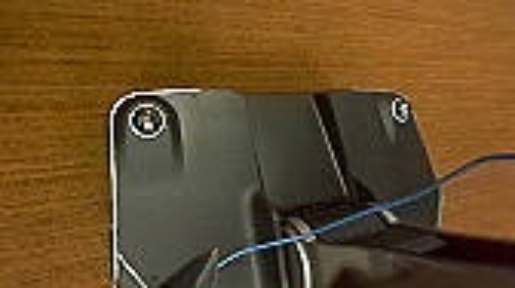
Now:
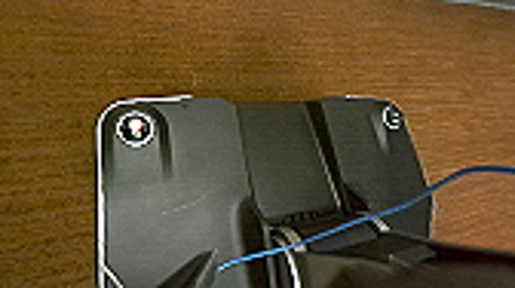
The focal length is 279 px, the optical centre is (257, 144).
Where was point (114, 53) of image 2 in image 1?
[123, 44]
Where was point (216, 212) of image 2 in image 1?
[227, 204]
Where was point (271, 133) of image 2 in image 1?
[280, 125]
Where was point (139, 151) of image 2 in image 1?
[151, 143]
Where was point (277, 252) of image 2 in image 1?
[286, 243]
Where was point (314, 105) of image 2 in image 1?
[322, 98]
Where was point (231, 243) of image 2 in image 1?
[242, 234]
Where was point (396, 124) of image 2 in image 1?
[405, 117]
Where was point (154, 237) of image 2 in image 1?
[167, 227]
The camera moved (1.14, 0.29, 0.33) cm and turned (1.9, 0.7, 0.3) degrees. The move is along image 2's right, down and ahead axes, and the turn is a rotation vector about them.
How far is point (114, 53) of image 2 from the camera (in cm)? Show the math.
In image 1: (123, 44)
Lens distortion: small
Without the rotation = (123, 44) rotated by (-1.9, -0.7, -0.3) degrees = (120, 54)
Parallax in x = 120 - 114 = 6 px, too small to triangulate
Depth by eye ≈ 60.8 cm
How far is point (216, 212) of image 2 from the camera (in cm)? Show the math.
In image 1: (227, 204)
Lens distortion: small
Without the rotation = (227, 204) rotated by (-1.9, -0.7, -0.3) degrees = (224, 214)
Parallax in x = 224 - 216 = 8 px, too small to triangulate
Depth by eye ≈ 43.7 cm
